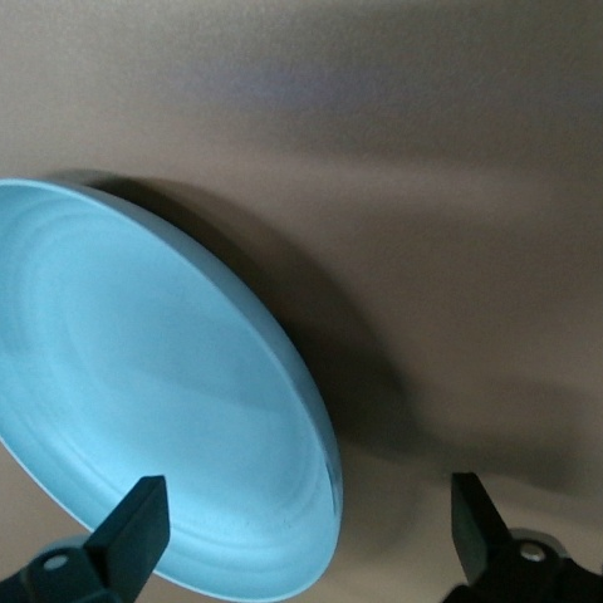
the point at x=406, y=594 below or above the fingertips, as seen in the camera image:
below
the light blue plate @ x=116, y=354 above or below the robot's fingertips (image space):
above
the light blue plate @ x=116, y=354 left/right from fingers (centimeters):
left: 8.8
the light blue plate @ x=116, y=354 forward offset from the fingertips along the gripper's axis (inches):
2.1
